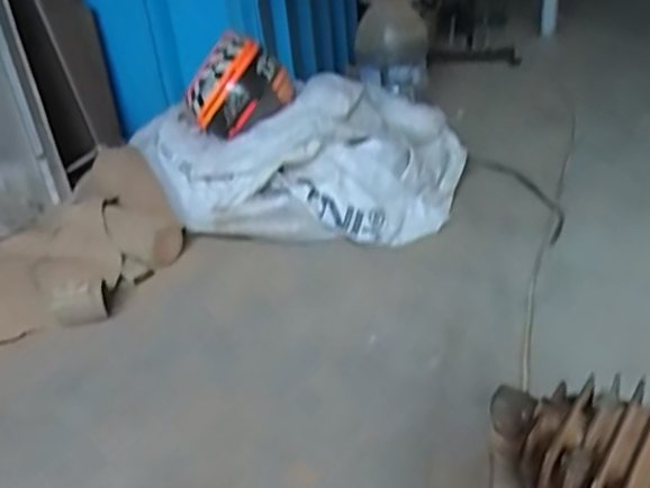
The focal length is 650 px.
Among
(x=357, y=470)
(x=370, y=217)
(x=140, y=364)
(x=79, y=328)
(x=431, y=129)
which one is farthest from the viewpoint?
(x=431, y=129)

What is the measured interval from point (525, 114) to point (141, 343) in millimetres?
1614

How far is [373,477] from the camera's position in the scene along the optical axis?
3.432 feet

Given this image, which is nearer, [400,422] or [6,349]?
[400,422]

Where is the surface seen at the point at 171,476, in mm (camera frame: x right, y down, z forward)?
(-247, 374, 1045)

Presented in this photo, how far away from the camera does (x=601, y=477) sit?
31.2 cm

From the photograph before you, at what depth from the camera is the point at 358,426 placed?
3.611ft

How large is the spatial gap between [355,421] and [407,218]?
2.037 ft

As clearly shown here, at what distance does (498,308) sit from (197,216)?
80.7 centimetres

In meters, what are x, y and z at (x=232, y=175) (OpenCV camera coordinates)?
(-0.223, -0.164, 1.565)

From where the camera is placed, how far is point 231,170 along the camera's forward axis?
1584mm

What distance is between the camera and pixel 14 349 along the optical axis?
1438 millimetres

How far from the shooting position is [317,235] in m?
1.56

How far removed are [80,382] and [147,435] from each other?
184mm

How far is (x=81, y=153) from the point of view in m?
1.98

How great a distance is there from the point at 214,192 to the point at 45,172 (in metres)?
0.63

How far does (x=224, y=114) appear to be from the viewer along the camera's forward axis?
1597 mm

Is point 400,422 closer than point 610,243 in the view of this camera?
Yes

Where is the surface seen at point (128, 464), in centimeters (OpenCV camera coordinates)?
(-32.4, 36.5, 107.3)

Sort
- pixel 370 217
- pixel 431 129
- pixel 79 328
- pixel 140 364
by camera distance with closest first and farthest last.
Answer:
pixel 140 364
pixel 79 328
pixel 370 217
pixel 431 129

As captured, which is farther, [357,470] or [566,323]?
[566,323]

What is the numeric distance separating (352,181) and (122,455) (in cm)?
77.0

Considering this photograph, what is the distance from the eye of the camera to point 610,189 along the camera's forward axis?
1.70 meters
